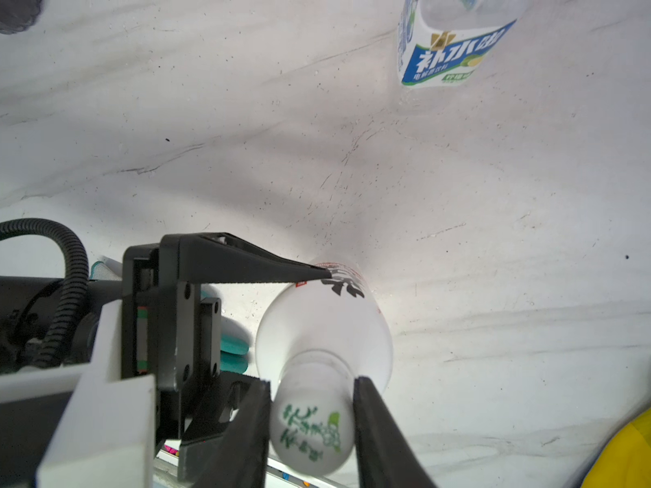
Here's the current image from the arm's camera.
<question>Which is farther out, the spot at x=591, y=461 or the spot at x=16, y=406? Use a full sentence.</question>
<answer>Between the spot at x=591, y=461 and the spot at x=16, y=406, the more distant from the lens is the spot at x=591, y=461.</answer>
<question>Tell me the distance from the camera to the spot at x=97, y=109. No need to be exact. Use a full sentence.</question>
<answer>The depth at the spot at x=97, y=109 is 33 cm.</answer>
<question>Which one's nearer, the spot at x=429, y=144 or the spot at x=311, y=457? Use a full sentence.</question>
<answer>In the depth comparison of the spot at x=429, y=144 and the spot at x=311, y=457, the closer one is the spot at x=311, y=457.</answer>
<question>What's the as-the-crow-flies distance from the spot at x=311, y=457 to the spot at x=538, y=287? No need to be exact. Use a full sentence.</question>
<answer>The estimated distance from the spot at x=538, y=287 to the spot at x=311, y=457 is 33 cm.</answer>
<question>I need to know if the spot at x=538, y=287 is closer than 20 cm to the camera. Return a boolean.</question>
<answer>false</answer>
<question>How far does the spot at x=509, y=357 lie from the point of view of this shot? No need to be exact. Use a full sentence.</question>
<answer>In camera coordinates, the spot at x=509, y=357 has a depth of 32 cm.</answer>
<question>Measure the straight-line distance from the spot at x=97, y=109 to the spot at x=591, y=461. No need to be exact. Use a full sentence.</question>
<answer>The segment joining the spot at x=97, y=109 and the spot at x=591, y=461 has a length of 70 cm.</answer>
